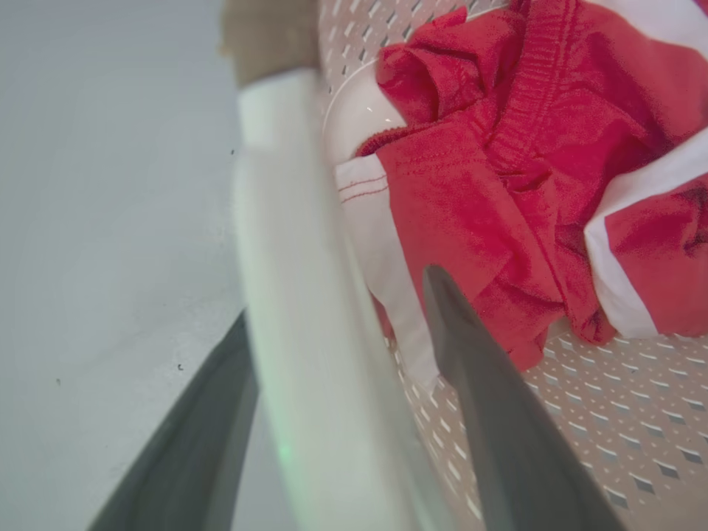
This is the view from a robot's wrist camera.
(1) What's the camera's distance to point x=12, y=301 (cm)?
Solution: 19.4 cm
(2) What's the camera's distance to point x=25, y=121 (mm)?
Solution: 174 mm
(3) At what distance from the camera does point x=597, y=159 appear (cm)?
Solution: 17.0 cm
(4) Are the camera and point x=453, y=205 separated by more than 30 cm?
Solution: Nope
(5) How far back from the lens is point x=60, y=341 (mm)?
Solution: 202 mm
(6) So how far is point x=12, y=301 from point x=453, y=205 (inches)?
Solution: 9.3 in
